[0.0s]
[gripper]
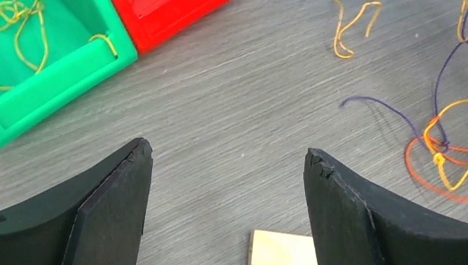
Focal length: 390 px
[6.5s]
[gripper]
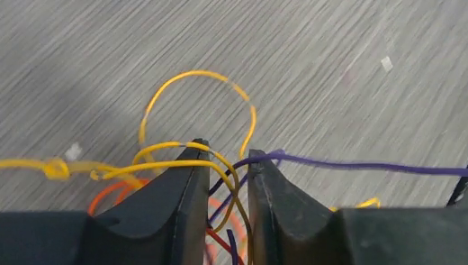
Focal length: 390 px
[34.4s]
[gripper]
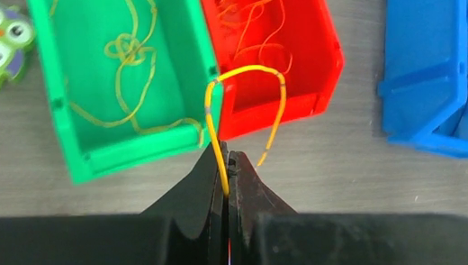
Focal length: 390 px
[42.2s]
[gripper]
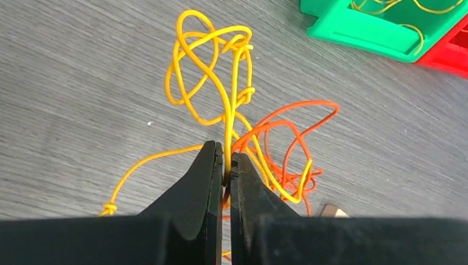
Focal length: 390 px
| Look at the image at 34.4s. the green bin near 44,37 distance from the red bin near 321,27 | 227 millimeters. |
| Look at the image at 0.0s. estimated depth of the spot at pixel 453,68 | 372 millimeters. |
